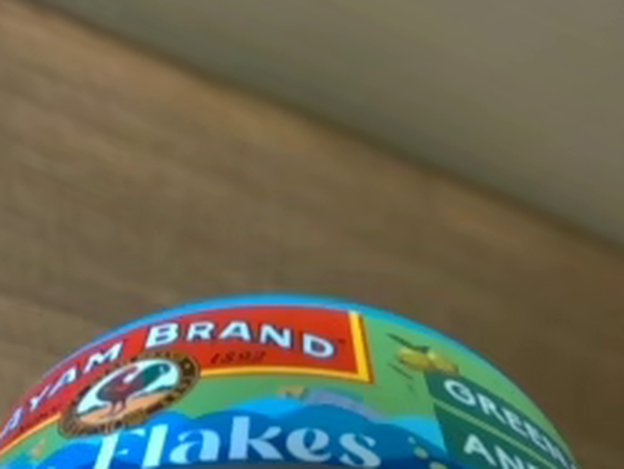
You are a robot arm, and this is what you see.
Query: By what amount is the spot at (482, 249) deeper than the spot at (394, 1)? Roughly is fine.
Result: That's about 0.07 m.
Query: Order the spot at (394, 63) and the spot at (487, 437) by distance to the camera: which is closest?
Result: Looks like the spot at (487, 437).
Query: Which of these is closer to the viewer: the spot at (600, 287) or the spot at (71, 274)?
Result: The nearer one is the spot at (71, 274).
Query: Distance of the spot at (329, 114) from camera < 0.14 m? (yes/no)
Result: No
Query: How far does the spot at (482, 249) sit from the spot at (600, 287)? Roughly is fine.
Result: Around 0.08 m, point to point.
